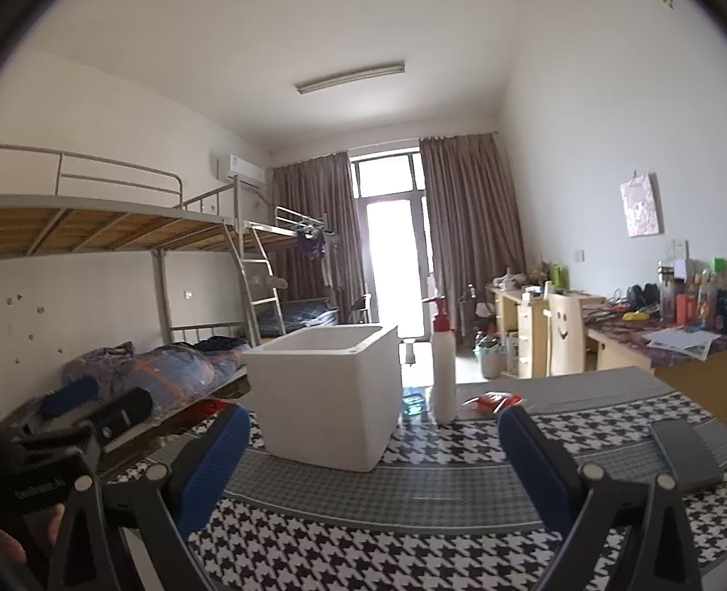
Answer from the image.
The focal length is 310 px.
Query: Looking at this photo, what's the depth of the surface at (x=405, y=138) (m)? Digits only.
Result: 3.8
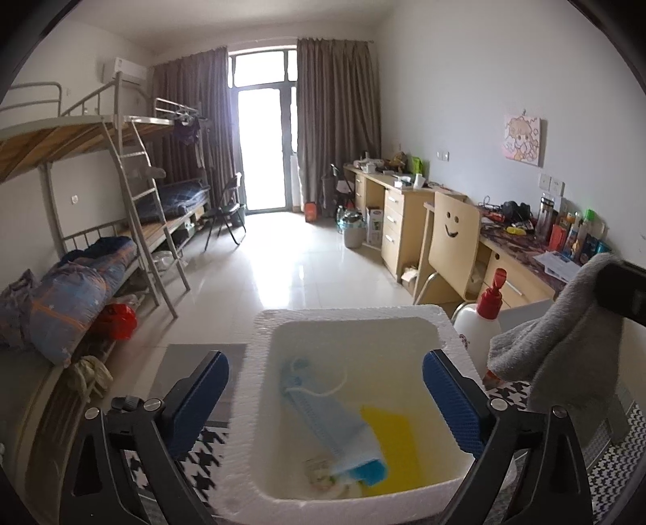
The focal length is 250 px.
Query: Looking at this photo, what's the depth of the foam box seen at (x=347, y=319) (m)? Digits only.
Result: 0.2
